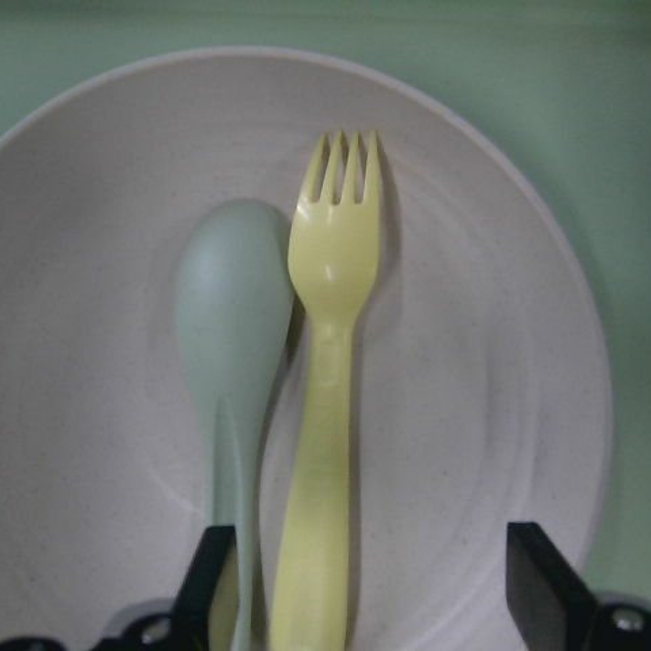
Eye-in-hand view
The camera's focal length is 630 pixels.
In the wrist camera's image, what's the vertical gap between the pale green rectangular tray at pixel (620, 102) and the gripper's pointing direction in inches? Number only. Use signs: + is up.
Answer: +4.8
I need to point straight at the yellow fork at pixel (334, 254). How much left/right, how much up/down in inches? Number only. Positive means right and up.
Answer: (-0.4, +3.0)
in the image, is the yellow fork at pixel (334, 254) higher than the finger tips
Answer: yes
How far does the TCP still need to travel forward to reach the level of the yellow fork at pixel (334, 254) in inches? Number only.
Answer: 1.0
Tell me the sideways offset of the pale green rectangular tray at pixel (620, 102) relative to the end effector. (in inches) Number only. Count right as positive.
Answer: +3.1
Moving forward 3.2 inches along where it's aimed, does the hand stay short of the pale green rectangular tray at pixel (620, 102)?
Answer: no
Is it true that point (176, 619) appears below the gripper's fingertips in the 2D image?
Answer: yes
